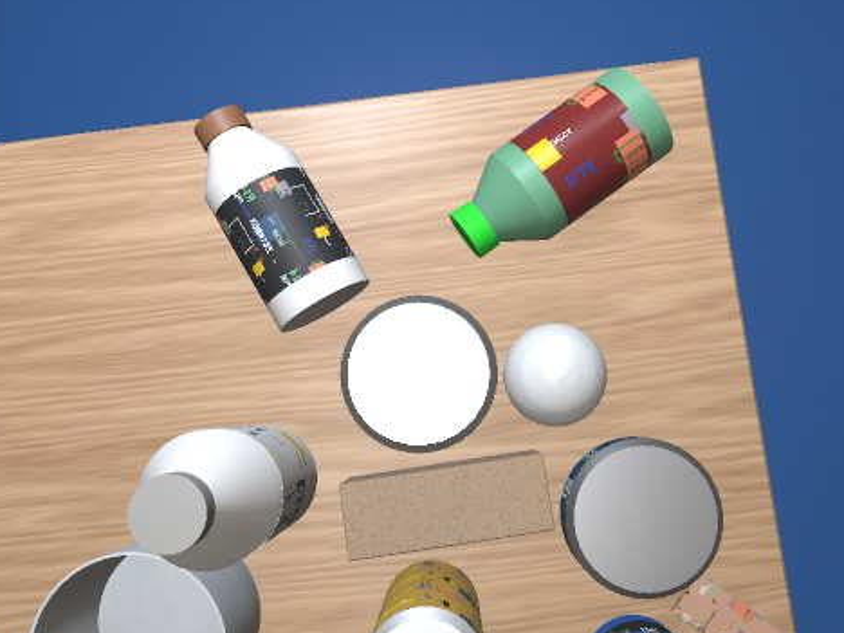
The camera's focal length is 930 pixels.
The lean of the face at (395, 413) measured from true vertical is 90°.
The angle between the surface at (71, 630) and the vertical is 1°.
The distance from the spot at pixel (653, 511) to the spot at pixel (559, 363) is 96 mm.
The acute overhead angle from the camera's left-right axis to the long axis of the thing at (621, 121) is 36°.
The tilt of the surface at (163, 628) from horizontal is 0°.
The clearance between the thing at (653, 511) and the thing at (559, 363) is 19 mm.
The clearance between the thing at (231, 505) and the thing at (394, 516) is 19 mm.
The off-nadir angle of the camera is 6°.
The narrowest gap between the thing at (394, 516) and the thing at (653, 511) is 8 mm.
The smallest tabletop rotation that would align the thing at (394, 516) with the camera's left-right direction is 8°.
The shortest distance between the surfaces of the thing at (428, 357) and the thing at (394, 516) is 11 mm.
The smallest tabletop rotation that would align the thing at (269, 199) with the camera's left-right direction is 60°.
